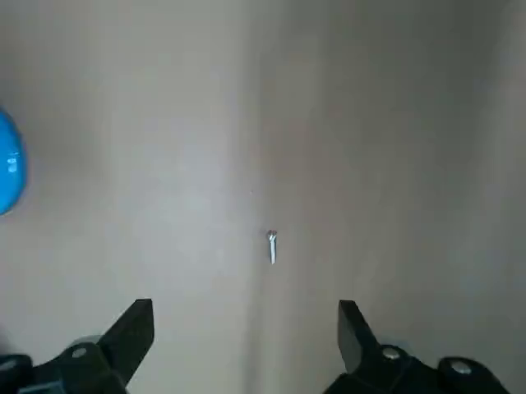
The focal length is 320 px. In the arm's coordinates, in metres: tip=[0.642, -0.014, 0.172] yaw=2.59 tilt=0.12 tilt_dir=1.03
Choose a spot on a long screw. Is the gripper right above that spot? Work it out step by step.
Long screw: pixel (272, 247)
Where the gripper would land: (258, 210)
Gap right in the picture ≈ 0.014 m
Gap up in the picture ≈ -0.040 m
Picture right, in the arm's axes = (cos(yaw), sin(yaw)) = (cos(2.59), sin(2.59)) = (-0.852, 0.524)
Picture up, in the arm's axes = (-sin(yaw), cos(yaw)) = (-0.524, -0.852)
Move = gap right * picture right + gap up * picture up = 0.014 * (-0.852, 0.524) + (-0.040) * (-0.524, -0.852) = (0.009, 0.041) m
Goal = tip + move = (0.642, -0.014) + (0.009, 0.041) = (0.651, 0.027) m
Length of the move = sqrt(0.009^2 + 0.041^2) = 0.042 m
Lined up (within 0.02 m)? 0.042 >= 0.02, so no
